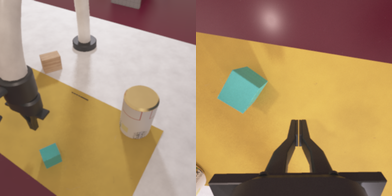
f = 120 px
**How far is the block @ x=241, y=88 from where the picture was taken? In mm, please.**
It's roughly 122 mm from the lens.

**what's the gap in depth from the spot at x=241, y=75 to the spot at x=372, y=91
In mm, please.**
The gap is 33 mm.

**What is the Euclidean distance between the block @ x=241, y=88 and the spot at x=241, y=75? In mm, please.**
About 13 mm, straight-line.

